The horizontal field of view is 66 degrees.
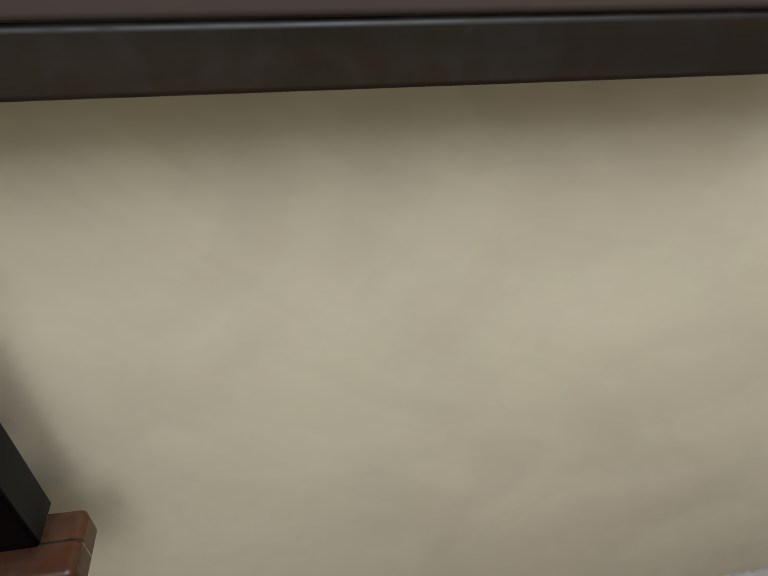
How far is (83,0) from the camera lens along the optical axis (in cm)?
28.2

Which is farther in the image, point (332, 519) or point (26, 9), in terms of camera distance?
point (332, 519)

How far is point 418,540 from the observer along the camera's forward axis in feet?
3.392

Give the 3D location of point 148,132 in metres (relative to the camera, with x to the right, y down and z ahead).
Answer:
(-0.196, -0.130, 0.488)

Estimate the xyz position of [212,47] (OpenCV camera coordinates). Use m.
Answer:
(-0.090, -0.126, 0.308)

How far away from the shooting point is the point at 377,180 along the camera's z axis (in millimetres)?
554

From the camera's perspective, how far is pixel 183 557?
0.935 m

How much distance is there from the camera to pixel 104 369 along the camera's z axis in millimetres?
649

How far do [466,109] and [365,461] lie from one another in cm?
53.4

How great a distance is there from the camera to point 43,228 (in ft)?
1.731

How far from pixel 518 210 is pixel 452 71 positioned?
0.946ft

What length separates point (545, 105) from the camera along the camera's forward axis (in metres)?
0.534

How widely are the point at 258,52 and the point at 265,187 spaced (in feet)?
0.760

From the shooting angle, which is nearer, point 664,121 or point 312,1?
point 312,1

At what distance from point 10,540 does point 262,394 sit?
11.63 inches

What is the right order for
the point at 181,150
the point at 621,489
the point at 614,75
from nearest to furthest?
the point at 614,75, the point at 181,150, the point at 621,489

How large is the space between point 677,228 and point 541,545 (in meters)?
0.738

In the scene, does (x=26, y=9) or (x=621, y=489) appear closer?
(x=26, y=9)

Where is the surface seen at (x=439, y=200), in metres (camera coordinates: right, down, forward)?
(0.055, -0.087, 0.581)

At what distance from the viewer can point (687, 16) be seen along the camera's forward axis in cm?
34.2

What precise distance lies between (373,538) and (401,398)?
0.367 m

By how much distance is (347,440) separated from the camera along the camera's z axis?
810 mm

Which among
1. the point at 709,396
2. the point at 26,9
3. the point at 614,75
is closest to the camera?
the point at 26,9
